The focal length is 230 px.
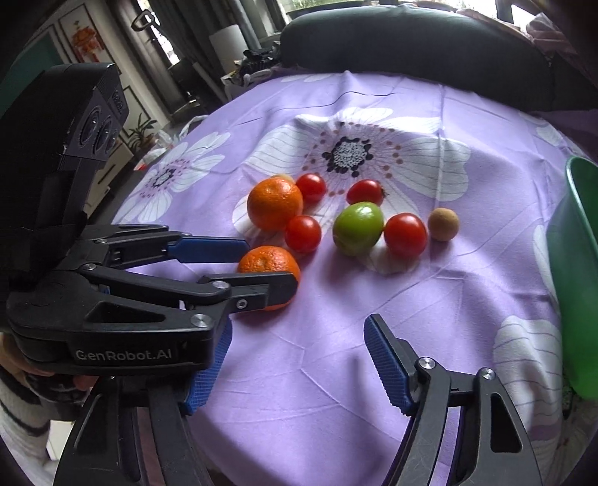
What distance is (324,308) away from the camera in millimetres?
145

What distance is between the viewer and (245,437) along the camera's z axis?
9.0 cm

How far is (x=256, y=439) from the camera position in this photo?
0.293ft

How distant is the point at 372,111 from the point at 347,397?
0.306 metres

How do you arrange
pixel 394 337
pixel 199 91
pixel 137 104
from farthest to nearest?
pixel 137 104 > pixel 199 91 > pixel 394 337

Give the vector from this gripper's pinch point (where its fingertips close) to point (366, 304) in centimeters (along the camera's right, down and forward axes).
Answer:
(4.3, -0.6, 1.1)

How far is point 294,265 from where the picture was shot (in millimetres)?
148

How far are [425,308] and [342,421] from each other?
82mm

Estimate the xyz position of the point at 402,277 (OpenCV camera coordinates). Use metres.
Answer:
(0.071, 0.014, 0.144)

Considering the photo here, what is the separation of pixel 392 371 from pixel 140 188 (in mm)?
469

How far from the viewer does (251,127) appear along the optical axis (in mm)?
334

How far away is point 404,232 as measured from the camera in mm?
139

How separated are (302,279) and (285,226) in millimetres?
44

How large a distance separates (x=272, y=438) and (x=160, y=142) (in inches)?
40.97

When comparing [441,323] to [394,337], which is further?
[441,323]

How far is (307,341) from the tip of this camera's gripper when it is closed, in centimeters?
1.5

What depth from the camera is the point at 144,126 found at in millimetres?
1592

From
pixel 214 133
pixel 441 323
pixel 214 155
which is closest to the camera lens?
pixel 441 323

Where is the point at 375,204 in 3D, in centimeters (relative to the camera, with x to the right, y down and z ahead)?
(6.1, -4.0, 16.9)

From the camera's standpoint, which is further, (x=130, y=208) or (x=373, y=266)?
(x=130, y=208)

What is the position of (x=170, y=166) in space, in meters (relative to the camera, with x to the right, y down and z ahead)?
(-0.229, -0.162, 0.349)

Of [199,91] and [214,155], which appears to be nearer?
[214,155]

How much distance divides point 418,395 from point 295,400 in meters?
0.067

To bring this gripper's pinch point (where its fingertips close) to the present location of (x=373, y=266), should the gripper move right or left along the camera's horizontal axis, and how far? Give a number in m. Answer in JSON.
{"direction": "right", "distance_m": 0.052}

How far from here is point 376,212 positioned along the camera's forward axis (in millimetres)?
148

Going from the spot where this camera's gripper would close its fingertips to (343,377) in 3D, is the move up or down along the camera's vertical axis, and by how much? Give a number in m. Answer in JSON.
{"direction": "down", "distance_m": 0.029}

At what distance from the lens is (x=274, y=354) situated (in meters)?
0.127
